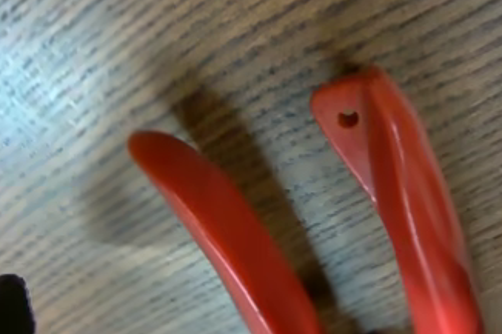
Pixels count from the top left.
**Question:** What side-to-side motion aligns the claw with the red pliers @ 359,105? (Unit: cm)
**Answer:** right 1.6 cm

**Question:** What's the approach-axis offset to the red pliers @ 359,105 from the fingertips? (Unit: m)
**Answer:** approximately 0.008 m

